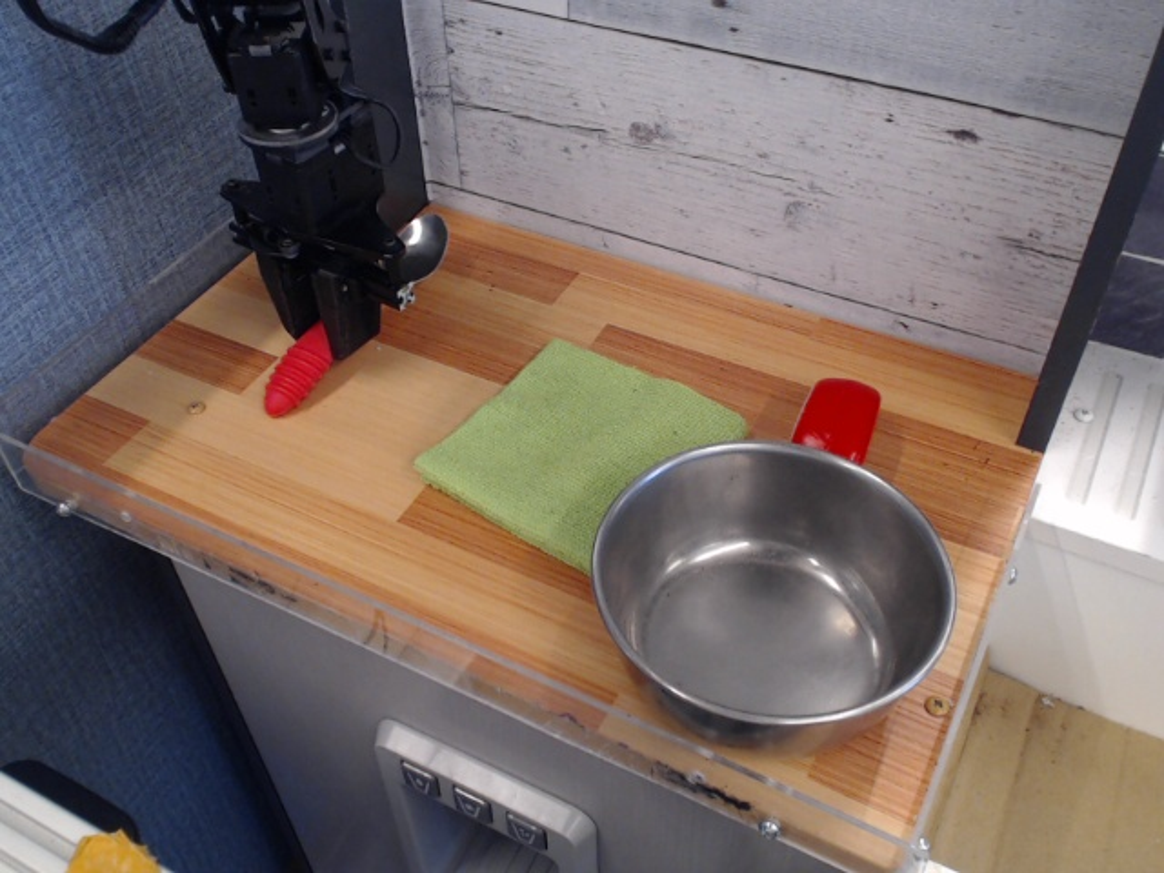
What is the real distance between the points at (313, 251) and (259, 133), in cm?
6.5
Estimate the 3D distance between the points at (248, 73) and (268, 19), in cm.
2.9
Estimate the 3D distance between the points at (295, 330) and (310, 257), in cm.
4.3
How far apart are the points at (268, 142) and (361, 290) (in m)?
0.074
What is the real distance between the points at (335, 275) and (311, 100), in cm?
7.3
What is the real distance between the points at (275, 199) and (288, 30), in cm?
7.0
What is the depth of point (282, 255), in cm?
48.8
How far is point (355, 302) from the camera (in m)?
0.482
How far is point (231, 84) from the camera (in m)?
0.436
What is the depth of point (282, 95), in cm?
42.6
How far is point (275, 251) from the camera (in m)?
0.487
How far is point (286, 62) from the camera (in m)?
0.417
